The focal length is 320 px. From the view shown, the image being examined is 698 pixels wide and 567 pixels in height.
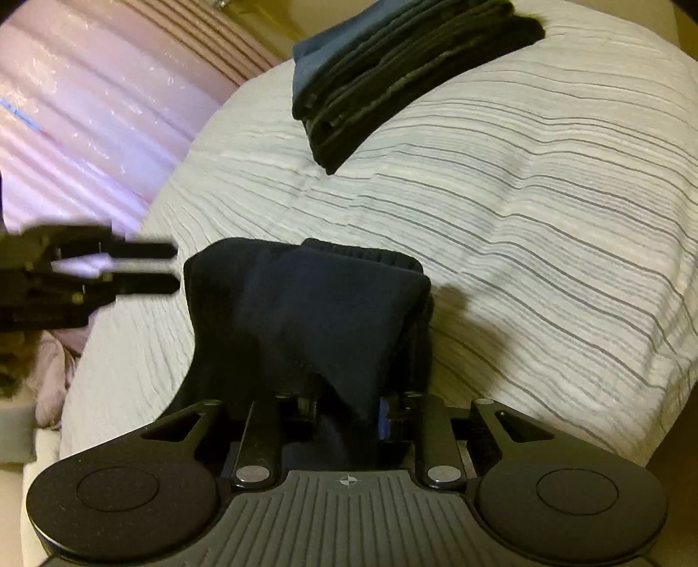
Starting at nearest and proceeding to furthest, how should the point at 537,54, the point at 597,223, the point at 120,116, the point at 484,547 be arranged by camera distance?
the point at 484,547 < the point at 597,223 < the point at 537,54 < the point at 120,116

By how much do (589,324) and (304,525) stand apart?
0.538ft

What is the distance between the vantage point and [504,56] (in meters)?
0.236

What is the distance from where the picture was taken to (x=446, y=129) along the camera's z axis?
0.811ft

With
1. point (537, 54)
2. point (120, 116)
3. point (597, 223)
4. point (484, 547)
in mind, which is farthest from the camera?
point (120, 116)

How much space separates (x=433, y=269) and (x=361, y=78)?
22.0 centimetres

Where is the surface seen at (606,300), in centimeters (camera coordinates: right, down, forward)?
(14.0, 0.0, 13.4)

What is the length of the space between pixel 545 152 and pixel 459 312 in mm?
134

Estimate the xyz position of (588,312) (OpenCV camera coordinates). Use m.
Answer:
(0.129, 0.006, 0.139)

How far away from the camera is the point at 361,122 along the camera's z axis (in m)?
0.308

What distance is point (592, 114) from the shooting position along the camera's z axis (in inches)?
6.36

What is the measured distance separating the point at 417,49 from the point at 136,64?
5.320 ft

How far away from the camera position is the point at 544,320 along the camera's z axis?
15.4cm

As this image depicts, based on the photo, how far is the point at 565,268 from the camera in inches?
6.10

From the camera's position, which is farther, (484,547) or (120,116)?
(120,116)

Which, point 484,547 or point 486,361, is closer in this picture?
point 484,547

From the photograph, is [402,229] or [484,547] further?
[402,229]

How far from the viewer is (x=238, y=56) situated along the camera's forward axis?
1315 mm

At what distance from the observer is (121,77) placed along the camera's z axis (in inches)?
40.84

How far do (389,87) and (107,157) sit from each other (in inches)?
61.42

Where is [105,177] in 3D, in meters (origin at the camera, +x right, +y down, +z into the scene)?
(-1.157, -0.601, 1.209)

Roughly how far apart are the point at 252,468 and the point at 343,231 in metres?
0.252

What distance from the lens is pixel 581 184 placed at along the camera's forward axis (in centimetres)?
16.1
